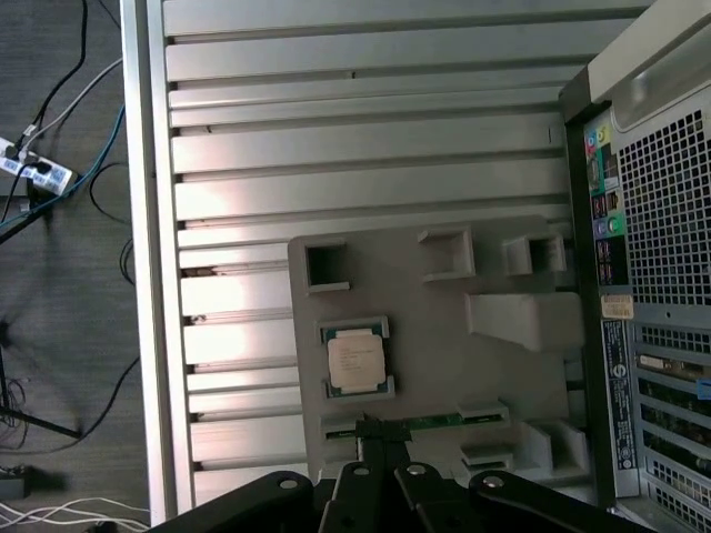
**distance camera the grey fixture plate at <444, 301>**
35.9 centimetres

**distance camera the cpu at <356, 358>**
34.1 centimetres

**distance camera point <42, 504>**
114.4 centimetres

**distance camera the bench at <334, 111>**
37.0 centimetres

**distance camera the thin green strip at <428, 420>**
35.0 centimetres

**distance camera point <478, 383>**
35.7 centimetres

